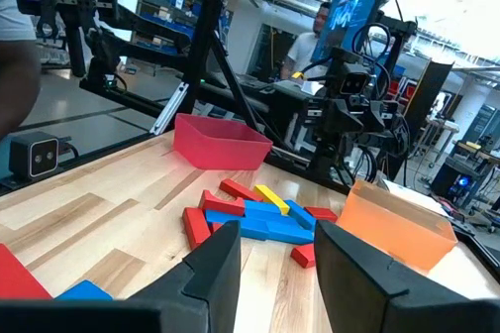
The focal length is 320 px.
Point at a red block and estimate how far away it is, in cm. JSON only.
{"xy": [231, 187], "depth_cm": 54.0}
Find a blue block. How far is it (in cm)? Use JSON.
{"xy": [85, 291], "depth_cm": 24.6}
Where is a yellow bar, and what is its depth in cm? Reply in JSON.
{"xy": [270, 197], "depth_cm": 55.6}
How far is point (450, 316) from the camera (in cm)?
4.4
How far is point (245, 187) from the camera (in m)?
0.554
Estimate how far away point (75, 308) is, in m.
0.034
